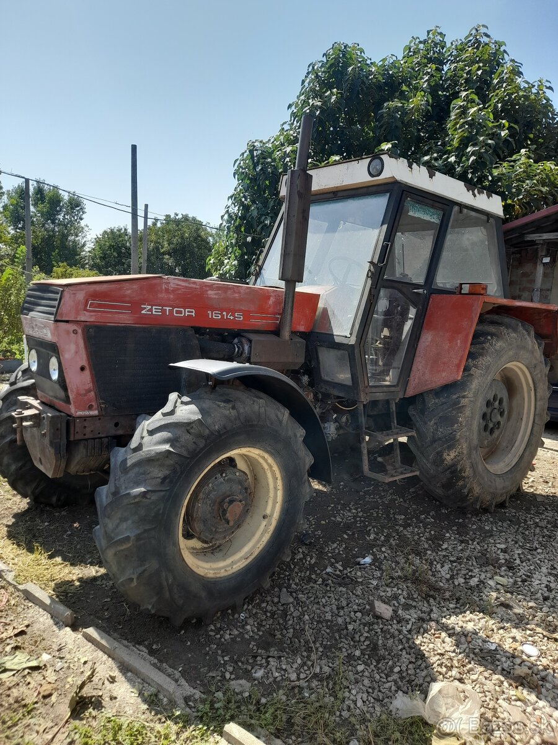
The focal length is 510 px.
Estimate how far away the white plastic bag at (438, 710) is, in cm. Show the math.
Opposite edges: (392, 701), (480, 718)
Actual size ≈ 35.4 cm
Size in pixels = √((480 - 392)² + (718 - 701)²) = 90 px
Depth = focal length · actual size / size in pixels = 510 · 35.4 / 90 = 200.6 cm
